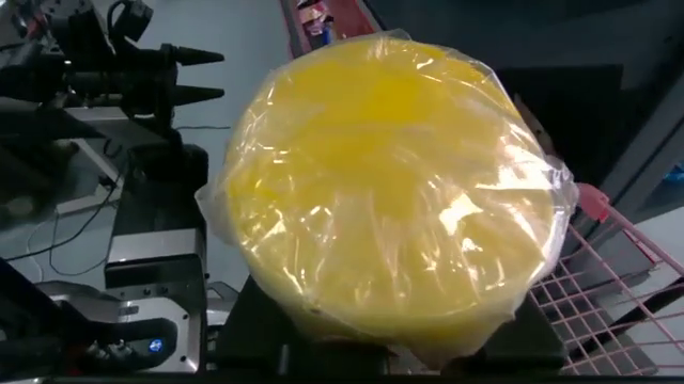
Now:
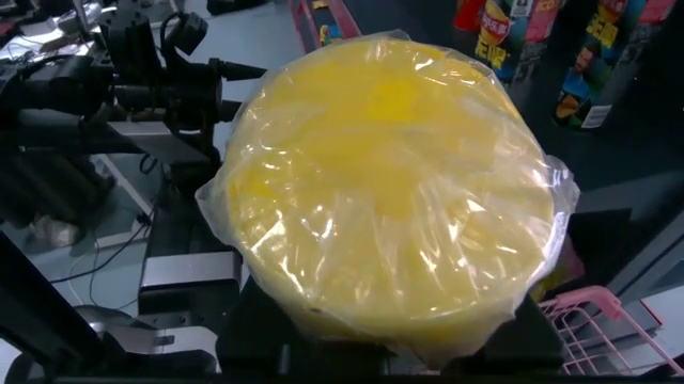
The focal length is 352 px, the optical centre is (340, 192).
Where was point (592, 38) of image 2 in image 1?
out of view
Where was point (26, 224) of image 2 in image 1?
out of view
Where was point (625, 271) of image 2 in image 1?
[615, 173]
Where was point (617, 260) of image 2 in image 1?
[604, 158]
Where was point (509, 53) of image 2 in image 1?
out of view
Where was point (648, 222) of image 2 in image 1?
[642, 95]
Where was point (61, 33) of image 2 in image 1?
out of view
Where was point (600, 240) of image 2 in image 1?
[584, 137]
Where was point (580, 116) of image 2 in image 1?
out of view
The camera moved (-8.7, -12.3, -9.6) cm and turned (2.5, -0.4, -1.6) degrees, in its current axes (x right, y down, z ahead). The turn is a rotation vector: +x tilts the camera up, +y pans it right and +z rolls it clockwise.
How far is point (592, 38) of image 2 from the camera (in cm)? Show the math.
In image 1: out of view, so can't triangulate
Depth by eye ≈ 37.8 cm
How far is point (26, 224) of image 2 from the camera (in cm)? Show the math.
In image 1: out of view, so can't triangulate
Depth by eye ≈ 156.6 cm
